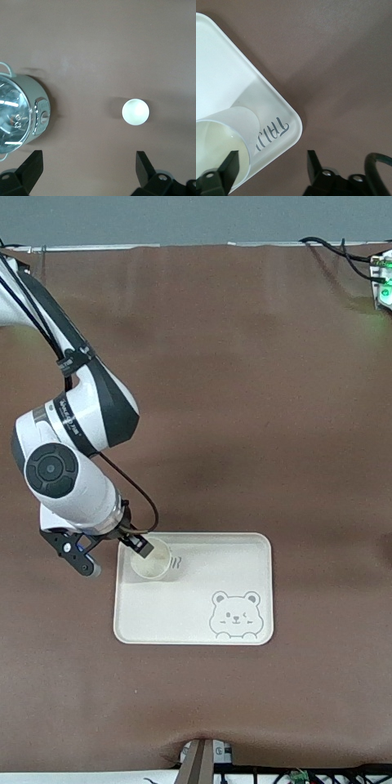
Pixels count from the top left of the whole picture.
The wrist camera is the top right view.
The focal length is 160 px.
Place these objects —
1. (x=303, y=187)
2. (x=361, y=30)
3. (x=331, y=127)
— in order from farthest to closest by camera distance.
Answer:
(x=303, y=187) > (x=331, y=127) > (x=361, y=30)

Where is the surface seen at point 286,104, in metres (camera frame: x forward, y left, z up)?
(0.212, 0.010, -0.008)

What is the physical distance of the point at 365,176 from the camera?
0.106 metres

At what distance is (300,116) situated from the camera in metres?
0.223

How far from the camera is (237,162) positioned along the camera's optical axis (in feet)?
0.481

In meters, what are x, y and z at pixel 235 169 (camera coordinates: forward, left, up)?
(0.139, 0.053, -0.065)

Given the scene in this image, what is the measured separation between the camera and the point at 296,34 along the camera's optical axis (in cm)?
20.0

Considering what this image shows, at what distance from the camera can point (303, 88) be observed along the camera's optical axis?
0.215 metres

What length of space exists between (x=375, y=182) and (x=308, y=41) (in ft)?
0.541

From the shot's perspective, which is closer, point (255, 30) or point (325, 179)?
point (325, 179)

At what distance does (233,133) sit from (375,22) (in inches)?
9.26

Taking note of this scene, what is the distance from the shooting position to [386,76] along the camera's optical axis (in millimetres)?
209

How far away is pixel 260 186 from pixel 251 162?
139 millimetres

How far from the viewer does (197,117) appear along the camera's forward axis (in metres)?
0.225

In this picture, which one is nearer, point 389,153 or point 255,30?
point 255,30

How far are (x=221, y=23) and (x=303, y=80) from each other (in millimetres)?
130

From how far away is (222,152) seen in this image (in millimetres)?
196

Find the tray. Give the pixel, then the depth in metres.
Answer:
[200, 73], 0.207 metres
